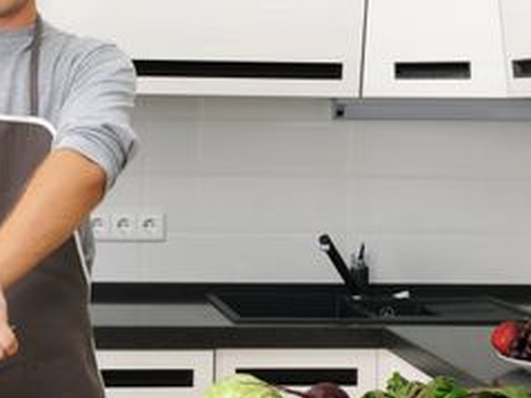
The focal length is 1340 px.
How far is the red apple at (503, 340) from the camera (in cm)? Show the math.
Edge pixels: (516, 321), (500, 353)
True span ≈ 7.4 cm
Apparent span = √((516 - 500)² + (353 - 321)²) = 36 px
Depth = focal length × true span / apparent span = 1340 × 7.4 / 36 = 275.4 cm
